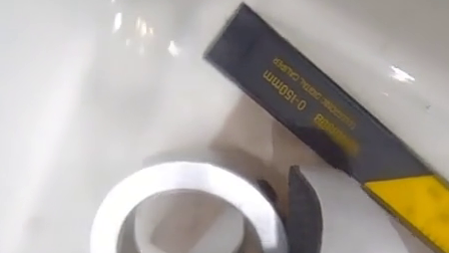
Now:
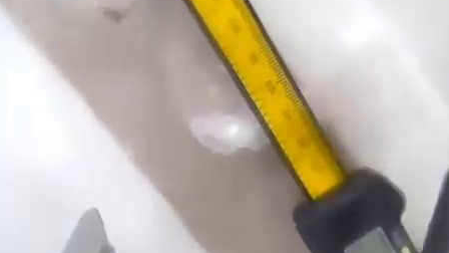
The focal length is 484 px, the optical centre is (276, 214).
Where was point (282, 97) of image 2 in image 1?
out of view
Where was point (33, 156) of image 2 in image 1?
out of view
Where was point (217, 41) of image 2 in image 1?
out of view
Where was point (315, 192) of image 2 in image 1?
out of view
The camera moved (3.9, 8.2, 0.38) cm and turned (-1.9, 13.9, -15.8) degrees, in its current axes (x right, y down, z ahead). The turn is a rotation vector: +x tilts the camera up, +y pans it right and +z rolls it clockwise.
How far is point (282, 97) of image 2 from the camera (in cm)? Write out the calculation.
In image 1: out of view, so can't triangulate
Depth by eye ≈ 14.8 cm
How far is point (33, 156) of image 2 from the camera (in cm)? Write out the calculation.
In image 1: out of view, so can't triangulate
Depth by eye ≈ 15.5 cm
